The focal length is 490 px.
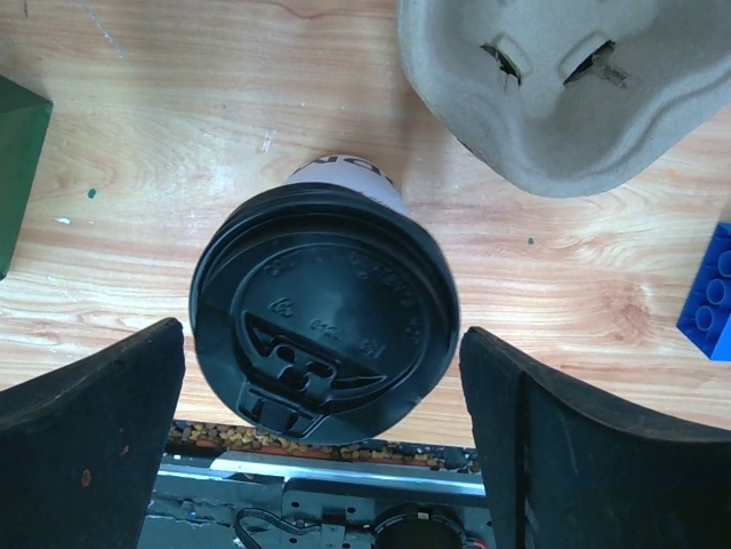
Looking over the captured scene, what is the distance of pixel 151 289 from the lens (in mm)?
279

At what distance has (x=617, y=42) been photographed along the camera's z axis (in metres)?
0.190

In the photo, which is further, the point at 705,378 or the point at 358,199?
the point at 705,378

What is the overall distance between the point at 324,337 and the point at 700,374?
27.4 cm

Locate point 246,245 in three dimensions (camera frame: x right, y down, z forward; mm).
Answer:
(-32, -8, 129)

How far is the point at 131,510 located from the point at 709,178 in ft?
0.933

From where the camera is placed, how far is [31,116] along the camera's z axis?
0.219 meters

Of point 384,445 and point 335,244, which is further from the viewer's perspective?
point 384,445

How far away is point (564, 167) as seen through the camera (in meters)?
0.176

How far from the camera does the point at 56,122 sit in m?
0.236

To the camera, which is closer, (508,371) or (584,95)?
(508,371)

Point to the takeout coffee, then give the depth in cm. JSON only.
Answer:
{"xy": [322, 309], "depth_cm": 13.5}

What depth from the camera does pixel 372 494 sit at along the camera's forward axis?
350 mm

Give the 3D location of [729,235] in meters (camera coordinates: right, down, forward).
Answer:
(0.185, -0.020, 0.257)

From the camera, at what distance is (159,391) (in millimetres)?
126

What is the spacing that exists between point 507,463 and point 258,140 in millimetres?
192

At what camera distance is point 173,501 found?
36.1cm

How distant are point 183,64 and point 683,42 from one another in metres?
0.203
